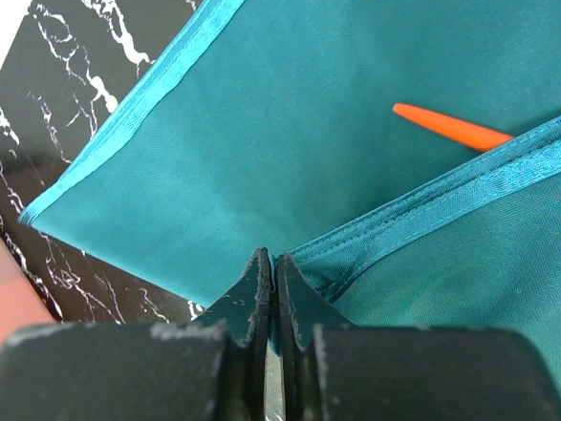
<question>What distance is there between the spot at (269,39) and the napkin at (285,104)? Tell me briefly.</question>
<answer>Around 28 mm.</answer>
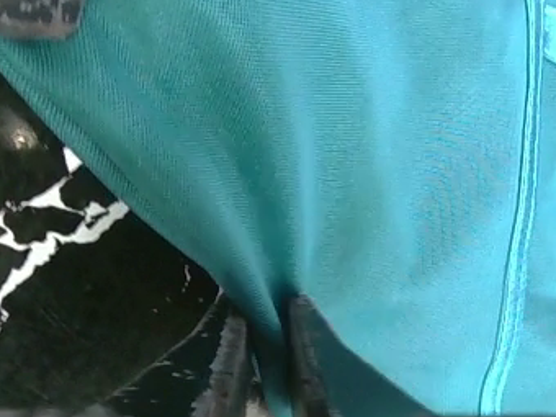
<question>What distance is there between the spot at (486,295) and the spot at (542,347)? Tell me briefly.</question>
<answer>Around 29 mm.</answer>
